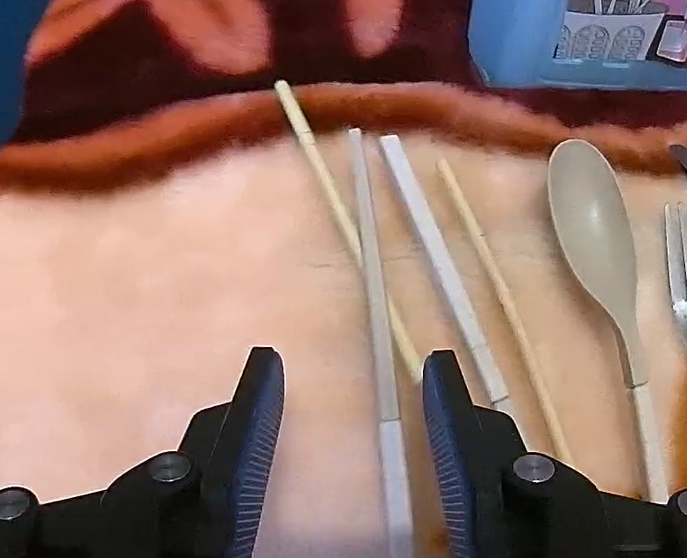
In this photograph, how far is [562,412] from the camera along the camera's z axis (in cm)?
14.0

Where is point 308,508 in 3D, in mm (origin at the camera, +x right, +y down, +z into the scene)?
(-9, 59, 131)

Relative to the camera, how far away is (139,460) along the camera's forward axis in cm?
13.6

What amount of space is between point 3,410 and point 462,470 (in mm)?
135

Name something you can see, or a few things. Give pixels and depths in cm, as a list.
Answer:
- blanket-covered table (124, 290): 15.7 cm
- grey-white chopstick (384, 326): 14.9 cm
- beige spoon (596, 229): 15.4 cm

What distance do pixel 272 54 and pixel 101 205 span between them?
0.096 meters

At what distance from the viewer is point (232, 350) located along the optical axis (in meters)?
0.149

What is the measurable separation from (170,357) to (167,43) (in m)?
0.139

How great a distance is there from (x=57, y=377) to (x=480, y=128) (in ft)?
0.530

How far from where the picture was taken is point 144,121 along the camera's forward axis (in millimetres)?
185

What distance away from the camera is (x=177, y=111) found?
186 millimetres

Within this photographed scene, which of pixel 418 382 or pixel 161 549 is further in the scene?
pixel 418 382

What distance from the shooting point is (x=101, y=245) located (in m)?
0.164

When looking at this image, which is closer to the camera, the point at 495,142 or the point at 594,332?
the point at 594,332

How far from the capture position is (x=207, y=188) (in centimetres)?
17.2

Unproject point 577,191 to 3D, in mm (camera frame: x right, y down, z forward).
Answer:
(73, -26, 157)

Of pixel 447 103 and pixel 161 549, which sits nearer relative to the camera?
pixel 161 549

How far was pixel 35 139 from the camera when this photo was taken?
0.615 ft
